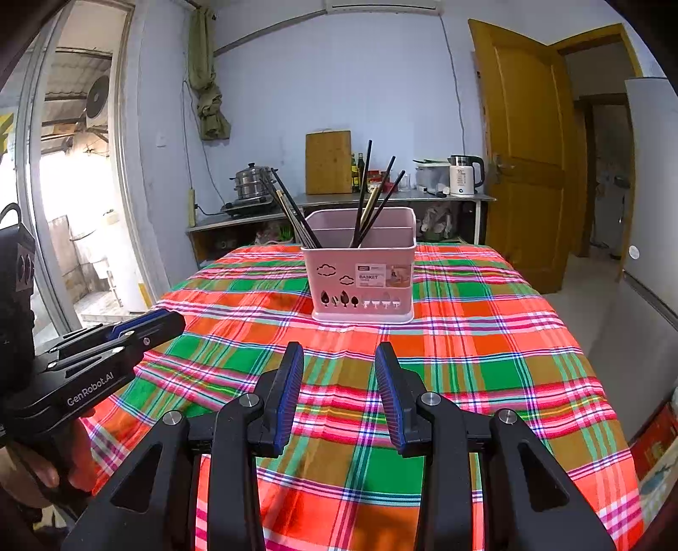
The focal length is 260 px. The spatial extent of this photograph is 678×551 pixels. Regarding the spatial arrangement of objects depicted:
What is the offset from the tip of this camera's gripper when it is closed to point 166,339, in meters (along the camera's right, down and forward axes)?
(-0.123, 0.003, 0.026)

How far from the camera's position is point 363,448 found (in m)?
0.190

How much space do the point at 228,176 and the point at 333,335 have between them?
186.0 centimetres

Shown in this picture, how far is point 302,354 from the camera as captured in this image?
0.388 feet

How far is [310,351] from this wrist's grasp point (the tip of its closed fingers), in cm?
19.5

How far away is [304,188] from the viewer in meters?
1.775

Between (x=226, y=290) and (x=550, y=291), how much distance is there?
2218 millimetres

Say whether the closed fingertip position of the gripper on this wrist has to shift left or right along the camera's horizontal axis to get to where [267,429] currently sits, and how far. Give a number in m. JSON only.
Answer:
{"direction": "left", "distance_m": 0.022}

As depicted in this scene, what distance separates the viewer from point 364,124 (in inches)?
60.69

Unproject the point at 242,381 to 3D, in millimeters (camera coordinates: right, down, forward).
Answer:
(-109, 112, 274)

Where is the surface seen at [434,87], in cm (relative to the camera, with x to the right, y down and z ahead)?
(68.7, -138.1, 134.9)

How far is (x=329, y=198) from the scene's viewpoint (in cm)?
149.6

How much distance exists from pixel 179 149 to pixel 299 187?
0.894 meters

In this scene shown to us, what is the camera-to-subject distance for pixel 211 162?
1690 millimetres

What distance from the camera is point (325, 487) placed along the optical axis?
15.9cm

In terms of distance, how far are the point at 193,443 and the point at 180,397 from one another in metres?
0.245

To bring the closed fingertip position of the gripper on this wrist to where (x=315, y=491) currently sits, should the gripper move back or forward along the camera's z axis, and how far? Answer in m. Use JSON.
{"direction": "forward", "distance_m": 0.026}

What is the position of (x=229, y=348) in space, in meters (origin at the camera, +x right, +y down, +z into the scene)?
(-0.148, 0.088, 0.330)

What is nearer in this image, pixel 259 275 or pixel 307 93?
pixel 259 275

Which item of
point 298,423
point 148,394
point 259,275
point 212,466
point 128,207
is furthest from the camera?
point 128,207

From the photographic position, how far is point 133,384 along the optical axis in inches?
9.99

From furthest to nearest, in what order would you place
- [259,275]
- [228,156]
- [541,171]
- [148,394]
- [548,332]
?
[228,156]
[541,171]
[259,275]
[548,332]
[148,394]

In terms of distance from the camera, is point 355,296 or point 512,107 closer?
point 355,296

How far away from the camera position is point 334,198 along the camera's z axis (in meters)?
1.444

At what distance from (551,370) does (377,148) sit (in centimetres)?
173.4

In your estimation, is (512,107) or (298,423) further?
(512,107)

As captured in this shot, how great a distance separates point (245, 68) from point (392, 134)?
4.019 feet
